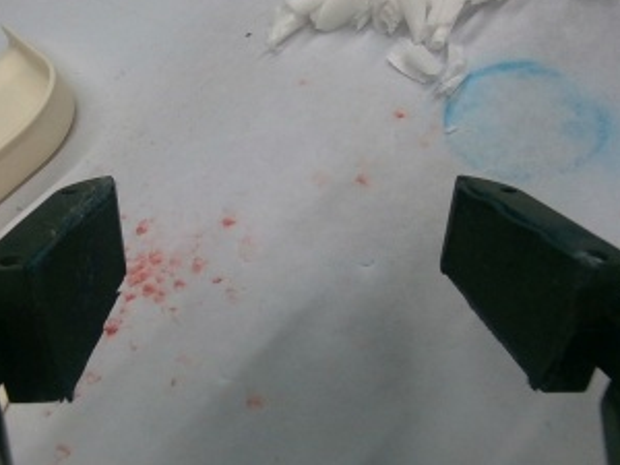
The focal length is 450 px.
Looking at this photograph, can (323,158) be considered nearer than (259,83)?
Yes

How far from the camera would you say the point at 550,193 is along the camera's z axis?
13.4 centimetres

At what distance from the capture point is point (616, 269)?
0.07m

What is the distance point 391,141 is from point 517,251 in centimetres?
7.8

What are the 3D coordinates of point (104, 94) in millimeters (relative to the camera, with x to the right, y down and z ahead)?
(-95, -64, 197)

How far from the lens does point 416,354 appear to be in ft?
0.39

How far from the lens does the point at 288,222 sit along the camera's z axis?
0.475 feet

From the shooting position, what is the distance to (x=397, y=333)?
12.1 cm

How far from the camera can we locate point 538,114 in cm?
14.8

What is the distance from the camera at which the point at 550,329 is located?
78 millimetres

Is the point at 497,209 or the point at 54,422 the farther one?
the point at 54,422

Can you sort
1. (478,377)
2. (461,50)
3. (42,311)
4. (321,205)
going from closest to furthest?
(42,311), (478,377), (321,205), (461,50)

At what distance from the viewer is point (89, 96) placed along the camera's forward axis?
0.653 feet

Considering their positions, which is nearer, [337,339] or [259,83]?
[337,339]

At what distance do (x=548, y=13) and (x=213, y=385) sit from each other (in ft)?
0.56

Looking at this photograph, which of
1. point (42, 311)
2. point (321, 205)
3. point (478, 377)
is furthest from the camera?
point (321, 205)

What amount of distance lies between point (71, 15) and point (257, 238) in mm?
196

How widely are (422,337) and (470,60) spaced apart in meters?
0.10

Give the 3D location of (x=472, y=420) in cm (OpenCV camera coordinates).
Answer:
(3.7, 4.4, 10.9)

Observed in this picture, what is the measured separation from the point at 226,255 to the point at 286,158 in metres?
0.04

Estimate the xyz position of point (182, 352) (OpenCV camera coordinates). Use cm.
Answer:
(-3.8, 3.5, 12.9)

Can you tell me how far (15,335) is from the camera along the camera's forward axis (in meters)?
0.07

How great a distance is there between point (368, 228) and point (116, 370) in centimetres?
8.7
